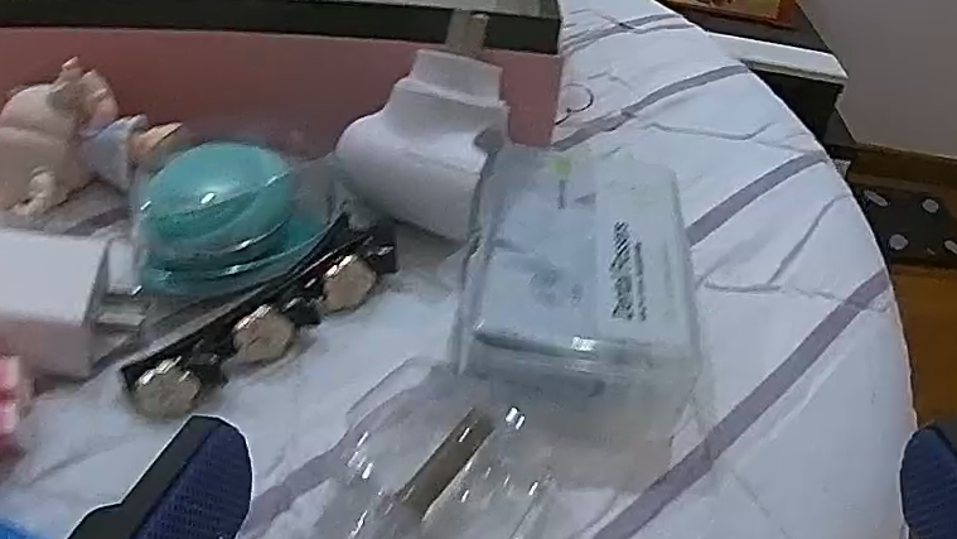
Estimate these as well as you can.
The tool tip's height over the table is 56 millimeters.
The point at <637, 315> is 22 millimeters above the table.
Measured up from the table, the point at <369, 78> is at 30 millimeters.
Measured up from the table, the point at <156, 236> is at 16 millimeters.
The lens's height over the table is 161 millimeters.
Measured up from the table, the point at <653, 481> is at 0 millimeters.
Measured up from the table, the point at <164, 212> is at 20 millimeters.
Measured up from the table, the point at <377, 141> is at 28 millimeters.
